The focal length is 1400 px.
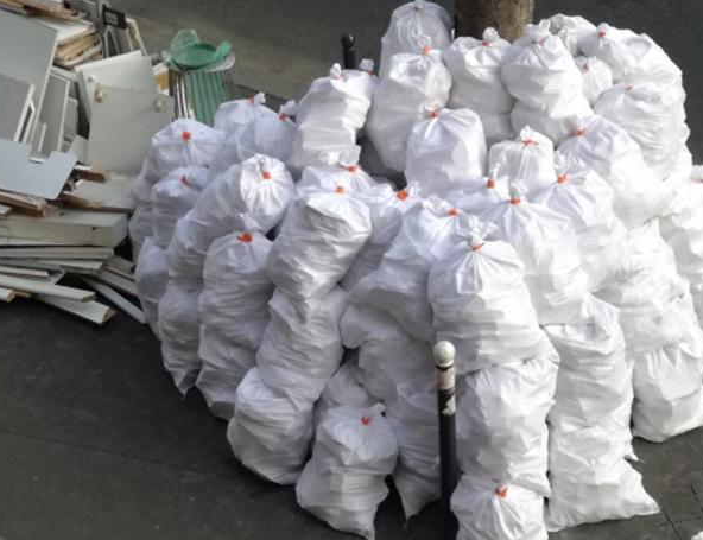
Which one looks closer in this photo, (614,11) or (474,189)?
(474,189)

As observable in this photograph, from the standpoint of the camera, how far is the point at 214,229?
5972 millimetres

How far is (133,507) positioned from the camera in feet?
19.2

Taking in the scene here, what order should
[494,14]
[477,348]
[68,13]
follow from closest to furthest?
[477,348]
[494,14]
[68,13]

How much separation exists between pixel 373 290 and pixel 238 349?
33.1 inches

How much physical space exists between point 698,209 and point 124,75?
10.2 feet

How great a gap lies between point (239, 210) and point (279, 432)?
937mm

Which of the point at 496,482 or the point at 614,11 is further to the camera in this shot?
the point at 614,11

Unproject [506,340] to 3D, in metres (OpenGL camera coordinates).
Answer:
(0.57, -0.26, -5.23)

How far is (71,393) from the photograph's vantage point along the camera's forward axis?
6.40 m

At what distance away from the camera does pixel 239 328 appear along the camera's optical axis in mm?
5930

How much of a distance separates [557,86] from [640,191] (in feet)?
1.89

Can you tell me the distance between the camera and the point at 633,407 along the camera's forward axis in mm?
6059

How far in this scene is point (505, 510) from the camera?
5.25 metres

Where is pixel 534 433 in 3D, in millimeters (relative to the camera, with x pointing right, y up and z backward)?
(692, -618, -5317)

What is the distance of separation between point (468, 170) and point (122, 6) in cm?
443

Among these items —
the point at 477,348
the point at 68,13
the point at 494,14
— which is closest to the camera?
the point at 477,348

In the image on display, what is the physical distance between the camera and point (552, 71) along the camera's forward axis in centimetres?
596

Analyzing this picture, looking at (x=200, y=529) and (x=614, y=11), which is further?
(x=614, y=11)

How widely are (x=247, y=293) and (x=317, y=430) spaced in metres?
0.65

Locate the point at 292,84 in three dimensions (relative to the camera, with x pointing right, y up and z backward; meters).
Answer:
(-0.36, 1.14, -8.63)

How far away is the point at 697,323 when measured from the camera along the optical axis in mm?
6268

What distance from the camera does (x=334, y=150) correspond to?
6.12 meters
